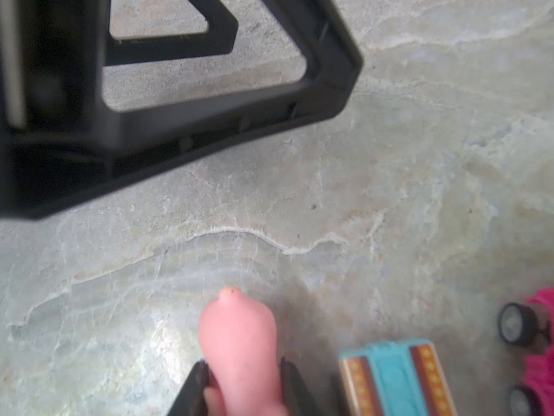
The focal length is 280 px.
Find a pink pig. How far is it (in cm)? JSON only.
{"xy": [247, 411], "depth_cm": 7.8}
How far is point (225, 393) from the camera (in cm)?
8.2
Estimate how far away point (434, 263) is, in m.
0.11
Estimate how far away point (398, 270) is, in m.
0.11
